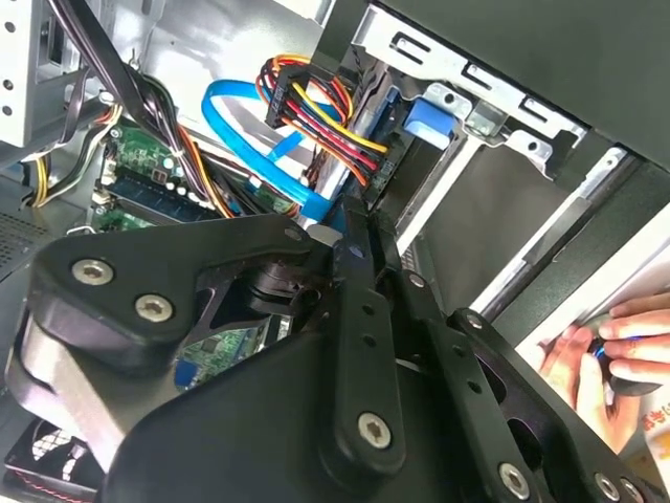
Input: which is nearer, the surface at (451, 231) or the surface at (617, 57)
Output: the surface at (617, 57)
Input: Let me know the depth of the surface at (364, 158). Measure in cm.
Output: 15.7 centimeters
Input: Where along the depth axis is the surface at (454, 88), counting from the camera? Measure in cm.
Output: 14.0 centimeters
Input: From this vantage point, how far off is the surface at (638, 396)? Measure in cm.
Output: 38.8 centimeters
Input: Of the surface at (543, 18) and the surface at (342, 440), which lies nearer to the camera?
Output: the surface at (342, 440)
